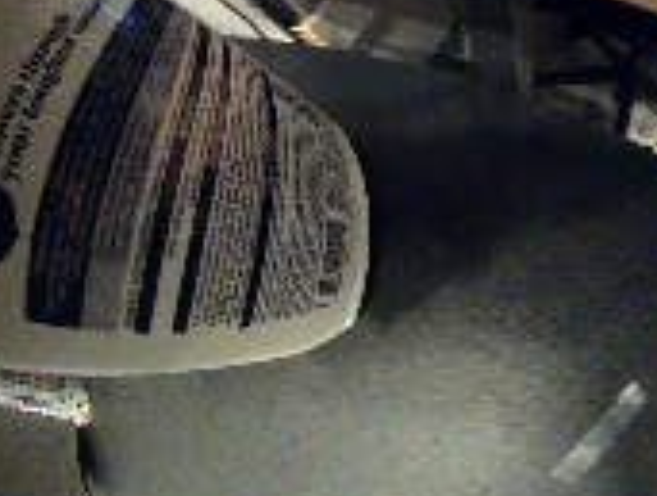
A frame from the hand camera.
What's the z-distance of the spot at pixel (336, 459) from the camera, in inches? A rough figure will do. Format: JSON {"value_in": 5}
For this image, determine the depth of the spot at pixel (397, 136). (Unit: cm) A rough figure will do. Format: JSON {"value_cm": 13}
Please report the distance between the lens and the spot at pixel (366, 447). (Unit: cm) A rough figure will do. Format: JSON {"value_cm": 11}
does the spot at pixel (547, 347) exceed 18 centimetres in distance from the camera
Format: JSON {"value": false}
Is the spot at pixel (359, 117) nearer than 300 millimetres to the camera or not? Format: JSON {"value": true}
